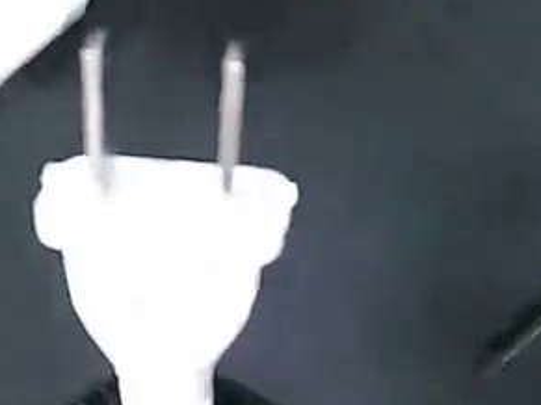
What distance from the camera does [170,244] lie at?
101mm

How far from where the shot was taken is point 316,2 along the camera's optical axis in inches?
6.84

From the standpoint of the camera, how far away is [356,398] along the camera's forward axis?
0.694ft

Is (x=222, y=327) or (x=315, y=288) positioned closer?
(x=222, y=327)

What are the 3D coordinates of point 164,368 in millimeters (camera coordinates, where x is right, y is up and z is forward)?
(-14, -22, 109)

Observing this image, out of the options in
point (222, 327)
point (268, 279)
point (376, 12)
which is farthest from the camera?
point (268, 279)

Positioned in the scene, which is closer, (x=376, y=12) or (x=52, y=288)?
(x=376, y=12)

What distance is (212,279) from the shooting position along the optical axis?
103mm

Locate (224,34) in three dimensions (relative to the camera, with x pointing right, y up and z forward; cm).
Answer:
(-1.0, 3.4, 17.6)

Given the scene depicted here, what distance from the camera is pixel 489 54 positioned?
0.582 ft

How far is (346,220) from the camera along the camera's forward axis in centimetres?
19.2

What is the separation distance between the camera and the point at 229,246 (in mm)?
102

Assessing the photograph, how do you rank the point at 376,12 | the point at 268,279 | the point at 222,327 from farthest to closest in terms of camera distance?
the point at 268,279
the point at 376,12
the point at 222,327

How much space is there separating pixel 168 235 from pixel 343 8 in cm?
8.9

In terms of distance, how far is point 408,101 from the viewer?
0.595ft

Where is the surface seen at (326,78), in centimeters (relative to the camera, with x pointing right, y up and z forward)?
(1.1, 2.6, 18.0)

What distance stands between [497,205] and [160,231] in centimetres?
11.0

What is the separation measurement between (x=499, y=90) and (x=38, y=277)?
112mm

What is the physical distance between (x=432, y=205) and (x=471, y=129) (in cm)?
1.9

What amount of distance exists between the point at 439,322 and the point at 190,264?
0.114 metres

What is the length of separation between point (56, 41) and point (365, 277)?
86mm

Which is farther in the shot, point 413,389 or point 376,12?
point 413,389

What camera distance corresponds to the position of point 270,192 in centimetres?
10.4
